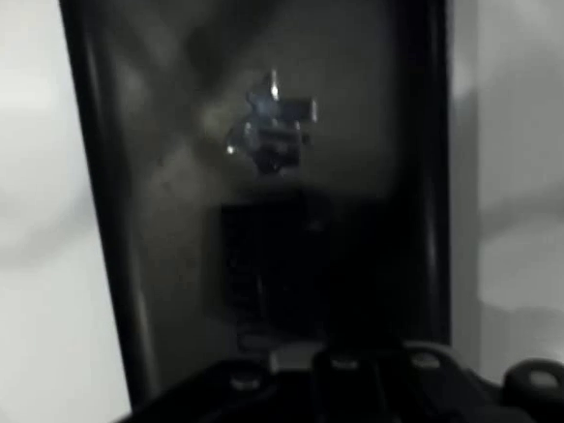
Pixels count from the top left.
Query: Quick check: how far is the surface at column 2, row 26 from the surface at column 407, row 275? Roughly is fine. Spell it out.
Result: twelve centimetres
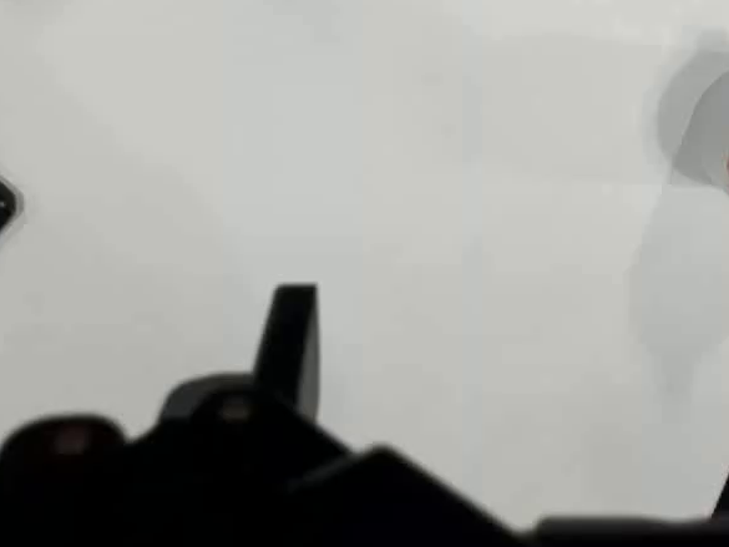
Query: Quick check: how far is the surface at column 11, row 461 from the surface at column 570, row 62? Roughly is fine. Spell it out.
Result: fifty-three centimetres
